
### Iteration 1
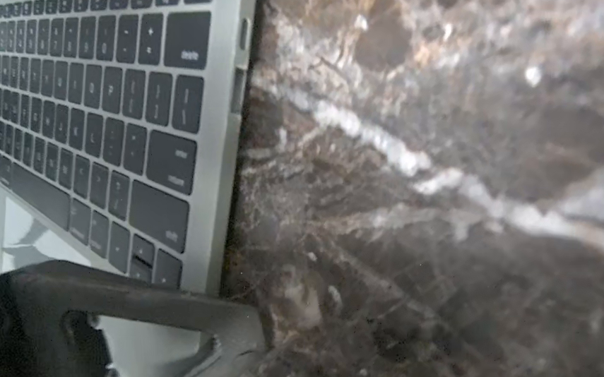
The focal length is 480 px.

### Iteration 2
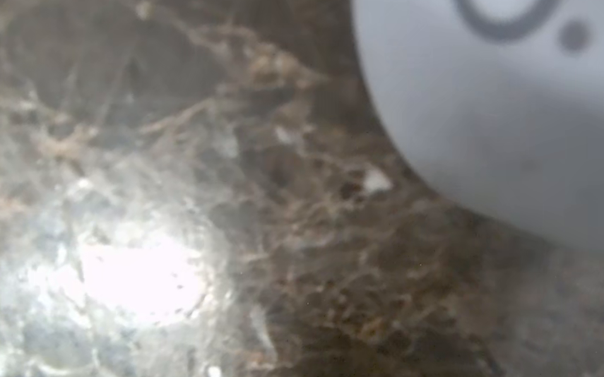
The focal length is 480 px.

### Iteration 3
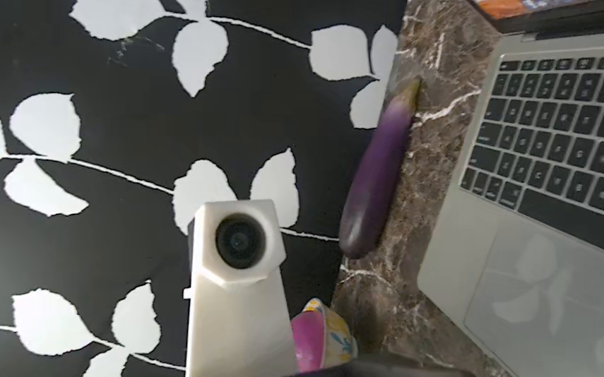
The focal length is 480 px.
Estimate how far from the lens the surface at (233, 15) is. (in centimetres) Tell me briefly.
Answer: The surface at (233, 15) sits 65.1 centimetres from the camera.
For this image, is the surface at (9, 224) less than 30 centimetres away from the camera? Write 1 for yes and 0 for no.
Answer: 0
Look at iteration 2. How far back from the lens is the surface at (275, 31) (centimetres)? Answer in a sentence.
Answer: The surface at (275, 31) has a depth from the camera of 6.6 centimetres.
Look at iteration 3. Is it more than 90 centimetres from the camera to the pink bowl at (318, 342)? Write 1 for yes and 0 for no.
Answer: 0
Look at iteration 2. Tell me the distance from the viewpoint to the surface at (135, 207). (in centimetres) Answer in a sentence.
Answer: The camera sees the surface at (135, 207) at a depth of 7.6 centimetres.
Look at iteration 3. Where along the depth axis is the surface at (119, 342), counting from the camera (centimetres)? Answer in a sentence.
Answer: In camera coordinates, the surface at (119, 342) has a depth of 65.3 centimetres.
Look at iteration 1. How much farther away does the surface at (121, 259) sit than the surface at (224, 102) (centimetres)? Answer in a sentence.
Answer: The depth of the surface at (121, 259) exceeds that of the surface at (224, 102) by 4.5 centimetres.
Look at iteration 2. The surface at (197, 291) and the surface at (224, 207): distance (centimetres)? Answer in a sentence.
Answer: Measured point to point, the surface at (197, 291) and the surface at (224, 207) are 1.5 centimetres apart.
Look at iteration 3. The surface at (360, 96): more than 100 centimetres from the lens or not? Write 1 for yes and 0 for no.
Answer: 0
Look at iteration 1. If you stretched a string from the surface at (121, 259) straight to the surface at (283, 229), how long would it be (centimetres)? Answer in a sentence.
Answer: As the crow flies, the surface at (121, 259) to the surface at (283, 229) is 8.5 centimetres.
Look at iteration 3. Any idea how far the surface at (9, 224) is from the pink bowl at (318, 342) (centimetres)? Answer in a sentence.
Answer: As the crow flies, the surface at (9, 224) to the pink bowl at (318, 342) is 41.1 centimetres.
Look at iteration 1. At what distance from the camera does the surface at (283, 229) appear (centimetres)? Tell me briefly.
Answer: The depth of the surface at (283, 229) is 13.8 centimetres.
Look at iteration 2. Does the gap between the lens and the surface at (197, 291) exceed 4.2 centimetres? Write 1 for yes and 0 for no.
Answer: 1
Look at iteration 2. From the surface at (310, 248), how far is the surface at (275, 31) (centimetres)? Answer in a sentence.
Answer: The vector from the surface at (310, 248) to the surface at (275, 31) has a length of 3.0 centimetres.
